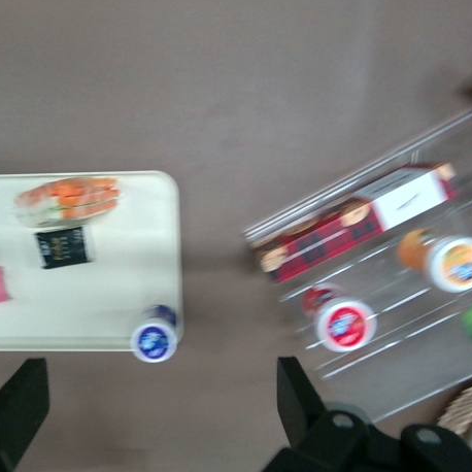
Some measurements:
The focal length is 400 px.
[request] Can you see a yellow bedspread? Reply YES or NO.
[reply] NO
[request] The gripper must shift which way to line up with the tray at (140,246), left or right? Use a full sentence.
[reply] To center on the tray at (140,246), the arm must translate left.
